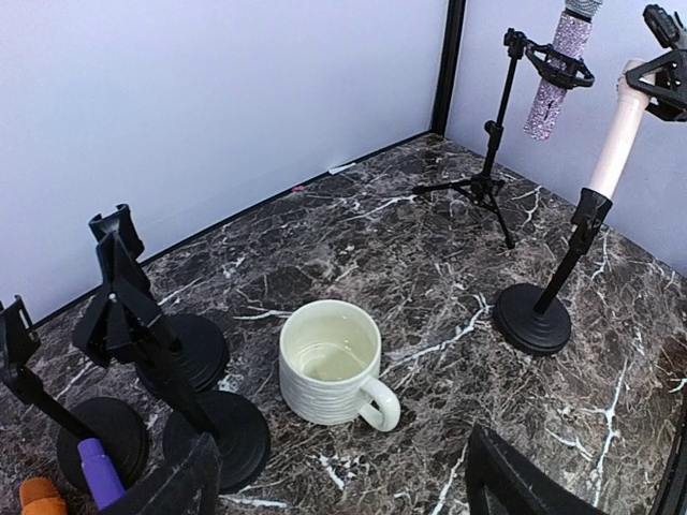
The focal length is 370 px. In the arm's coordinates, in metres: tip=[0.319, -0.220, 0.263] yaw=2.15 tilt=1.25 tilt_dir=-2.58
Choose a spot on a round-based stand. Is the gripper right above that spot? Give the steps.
Round-based stand: at (540, 335)
Spot straight below the gripper: below the picture
Error right in the picture ≈ 0.255 m
Error up in the picture ≈ 0.199 m
Picture right, in the arm's axes = (cos(yaw), sin(yaw)) = (cos(2.15), sin(2.15)) = (-0.547, 0.837)
Picture up, in the arm's axes = (-sin(yaw), cos(yaw)) = (-0.837, -0.547)
Move = error right × picture right + error up × picture up = 0.255 × (-0.547, 0.837) + 0.199 × (-0.837, -0.547) = (-0.306, 0.105) m
Goal = tip + move = (0.319, -0.220) + (-0.306, 0.105) = (0.013, -0.115) m
Distance to move = √((-0.306)² + 0.105²) = 0.324 m
Lined up (within 0.02 m)? 0.324 ≥ 0.02, so no
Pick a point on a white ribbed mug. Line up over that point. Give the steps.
White ribbed mug: at (330, 340)
Spot straight below the gripper: below the picture
Error right in the picture ≈ -0.002 m
Error up in the picture ≈ 0.187 m
Picture right, in the arm's axes = (cos(yaw), sin(yaw)) = (cos(2.15), sin(2.15)) = (-0.547, 0.837)
Picture up, in the arm's axes = (-sin(yaw), cos(yaw)) = (-0.837, -0.547)
Move = error right × picture right + error up × picture up = -0.002 × (-0.547, 0.837) + 0.187 × (-0.837, -0.547) = (-0.155, -0.104) m
Goal = tip + move = (0.319, -0.220) + (-0.155, -0.104) = (0.164, -0.324) m
Distance to move = √((-0.155)² + (-0.104)²) = 0.187 m
Lined up already (within 0.02 m)? 0.187 ≥ 0.02, so no
